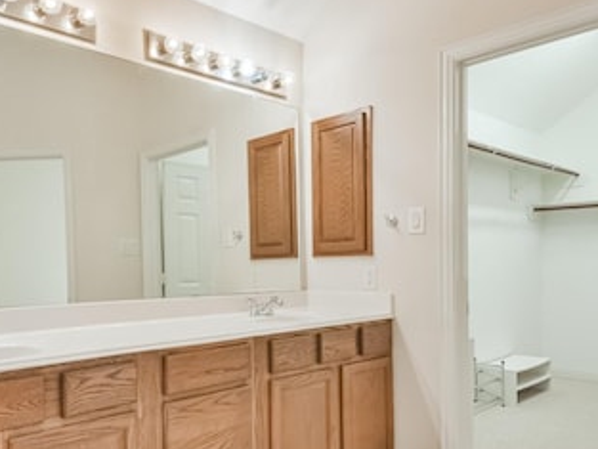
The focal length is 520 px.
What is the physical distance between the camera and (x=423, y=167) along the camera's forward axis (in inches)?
97.7

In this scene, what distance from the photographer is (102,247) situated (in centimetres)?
202

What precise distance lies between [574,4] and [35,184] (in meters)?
2.10

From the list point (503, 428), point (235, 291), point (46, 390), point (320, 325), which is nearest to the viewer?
point (46, 390)

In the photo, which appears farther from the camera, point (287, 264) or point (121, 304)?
point (287, 264)

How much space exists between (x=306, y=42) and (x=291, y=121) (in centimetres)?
44

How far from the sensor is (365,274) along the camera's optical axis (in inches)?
105

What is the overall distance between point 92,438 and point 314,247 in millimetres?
1693

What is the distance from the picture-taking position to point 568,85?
16.4 ft

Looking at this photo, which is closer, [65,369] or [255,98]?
[65,369]

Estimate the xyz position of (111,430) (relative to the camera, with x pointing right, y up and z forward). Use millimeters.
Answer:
(-556, -613, 1420)

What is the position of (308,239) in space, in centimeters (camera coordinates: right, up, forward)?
(3, -9, 289)

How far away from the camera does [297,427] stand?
6.73 ft

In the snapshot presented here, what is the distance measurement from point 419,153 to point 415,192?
170 millimetres

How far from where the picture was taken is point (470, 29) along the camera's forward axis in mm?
2405

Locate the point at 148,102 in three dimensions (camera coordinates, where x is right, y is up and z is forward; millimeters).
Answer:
(-686, 543, 2266)

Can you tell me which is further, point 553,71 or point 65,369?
point 553,71

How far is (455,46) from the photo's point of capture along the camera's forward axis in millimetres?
2424

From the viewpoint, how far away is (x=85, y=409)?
1.35m

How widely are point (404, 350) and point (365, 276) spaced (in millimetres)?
395

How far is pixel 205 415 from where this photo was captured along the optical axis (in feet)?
5.57

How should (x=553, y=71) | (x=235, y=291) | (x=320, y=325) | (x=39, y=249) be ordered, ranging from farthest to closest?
(x=553, y=71) > (x=235, y=291) > (x=320, y=325) > (x=39, y=249)

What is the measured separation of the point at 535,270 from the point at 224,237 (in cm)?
378
